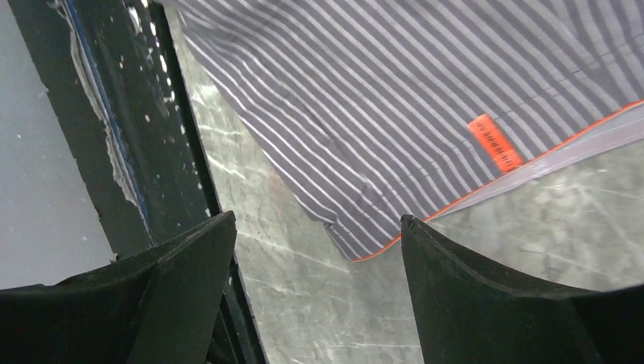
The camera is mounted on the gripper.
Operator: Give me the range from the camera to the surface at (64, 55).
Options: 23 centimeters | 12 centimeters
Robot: 23 centimeters
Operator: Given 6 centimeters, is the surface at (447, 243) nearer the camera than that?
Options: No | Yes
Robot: No
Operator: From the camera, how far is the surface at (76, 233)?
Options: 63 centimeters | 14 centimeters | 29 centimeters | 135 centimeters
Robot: 29 centimeters
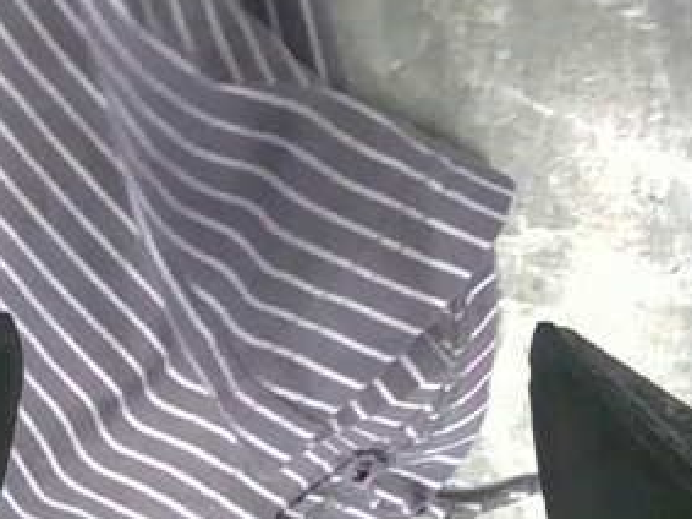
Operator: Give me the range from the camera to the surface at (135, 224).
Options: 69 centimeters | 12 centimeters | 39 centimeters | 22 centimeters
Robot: 22 centimeters
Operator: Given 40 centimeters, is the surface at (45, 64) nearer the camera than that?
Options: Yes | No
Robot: Yes
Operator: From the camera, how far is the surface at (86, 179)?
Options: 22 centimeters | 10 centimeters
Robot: 22 centimeters
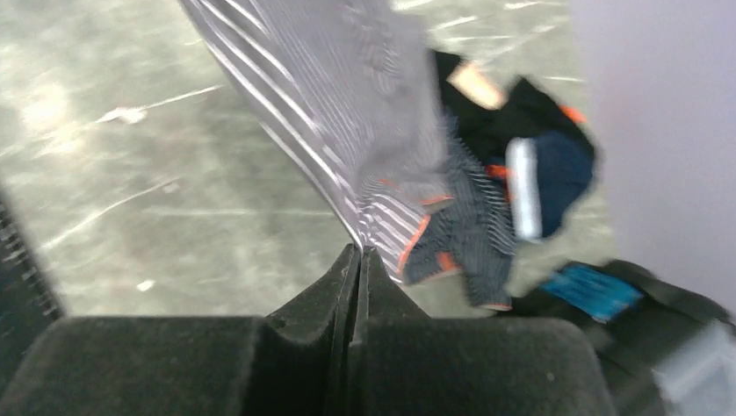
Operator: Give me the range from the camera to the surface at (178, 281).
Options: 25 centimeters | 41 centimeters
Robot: 41 centimeters
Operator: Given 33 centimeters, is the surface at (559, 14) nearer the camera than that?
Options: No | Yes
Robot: No
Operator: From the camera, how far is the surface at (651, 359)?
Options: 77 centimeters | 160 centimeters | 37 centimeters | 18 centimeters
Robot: 37 centimeters
